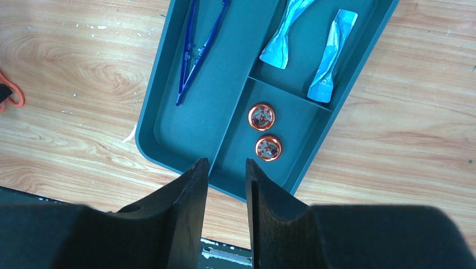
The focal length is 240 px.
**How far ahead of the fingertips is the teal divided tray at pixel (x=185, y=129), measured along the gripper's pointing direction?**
7.9 cm.

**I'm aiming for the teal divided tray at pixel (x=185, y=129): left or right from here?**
Left.

